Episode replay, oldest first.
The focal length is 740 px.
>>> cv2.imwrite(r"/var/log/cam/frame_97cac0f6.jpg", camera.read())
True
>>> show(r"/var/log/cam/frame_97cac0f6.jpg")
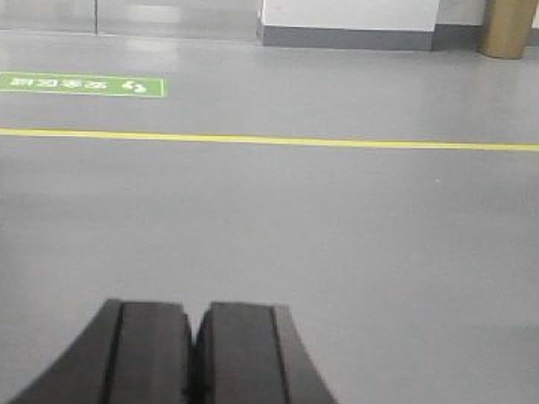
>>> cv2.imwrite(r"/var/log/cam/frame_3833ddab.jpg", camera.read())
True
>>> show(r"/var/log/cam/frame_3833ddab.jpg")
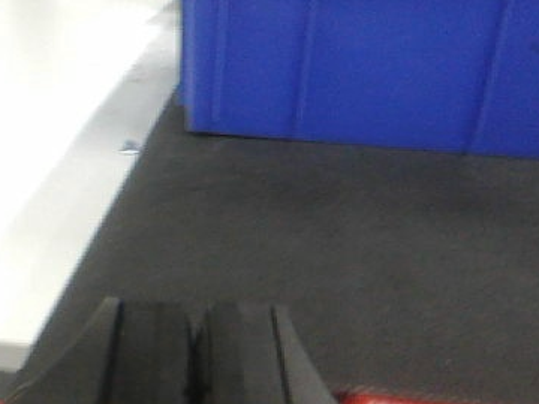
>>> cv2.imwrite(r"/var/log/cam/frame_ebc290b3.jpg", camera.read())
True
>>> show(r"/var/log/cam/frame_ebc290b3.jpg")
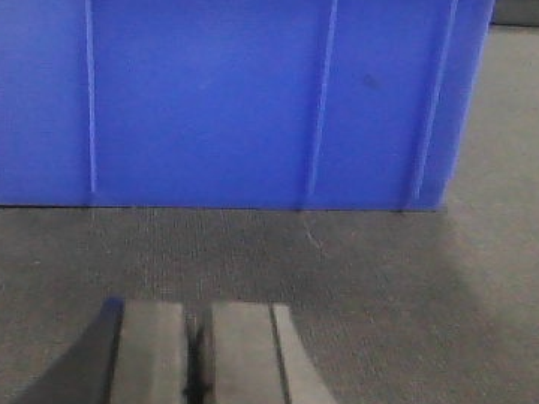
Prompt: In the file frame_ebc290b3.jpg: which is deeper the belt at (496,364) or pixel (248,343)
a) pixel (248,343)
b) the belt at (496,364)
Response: b) the belt at (496,364)

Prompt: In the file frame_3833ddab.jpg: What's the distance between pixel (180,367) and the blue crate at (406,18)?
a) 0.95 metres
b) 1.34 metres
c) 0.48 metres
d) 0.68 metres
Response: c) 0.48 metres

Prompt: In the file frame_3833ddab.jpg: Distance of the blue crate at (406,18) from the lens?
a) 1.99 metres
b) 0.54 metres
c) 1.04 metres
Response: b) 0.54 metres

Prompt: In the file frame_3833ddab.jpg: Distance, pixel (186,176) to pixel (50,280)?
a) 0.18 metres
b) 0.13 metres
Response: b) 0.13 metres

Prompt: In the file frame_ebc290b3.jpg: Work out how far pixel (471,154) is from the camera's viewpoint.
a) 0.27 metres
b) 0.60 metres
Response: b) 0.60 metres

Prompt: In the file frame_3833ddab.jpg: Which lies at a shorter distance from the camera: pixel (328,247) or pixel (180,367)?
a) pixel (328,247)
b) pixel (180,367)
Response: b) pixel (180,367)

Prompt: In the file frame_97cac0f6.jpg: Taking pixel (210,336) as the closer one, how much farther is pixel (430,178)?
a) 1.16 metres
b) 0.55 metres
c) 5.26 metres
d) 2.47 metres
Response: d) 2.47 metres

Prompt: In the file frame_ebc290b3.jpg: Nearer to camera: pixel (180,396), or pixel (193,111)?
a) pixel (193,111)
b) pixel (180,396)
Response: b) pixel (180,396)

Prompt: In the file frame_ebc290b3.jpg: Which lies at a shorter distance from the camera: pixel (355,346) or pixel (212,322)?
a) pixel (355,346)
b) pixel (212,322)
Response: b) pixel (212,322)

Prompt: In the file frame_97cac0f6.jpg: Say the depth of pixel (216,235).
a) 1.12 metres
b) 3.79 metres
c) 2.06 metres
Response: c) 2.06 metres

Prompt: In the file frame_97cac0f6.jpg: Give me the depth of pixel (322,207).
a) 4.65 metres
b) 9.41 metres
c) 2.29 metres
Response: c) 2.29 metres

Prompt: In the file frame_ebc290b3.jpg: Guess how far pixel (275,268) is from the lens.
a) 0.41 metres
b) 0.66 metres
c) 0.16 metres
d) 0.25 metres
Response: a) 0.41 metres

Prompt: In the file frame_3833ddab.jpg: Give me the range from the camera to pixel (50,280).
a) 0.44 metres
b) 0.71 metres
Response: a) 0.44 metres

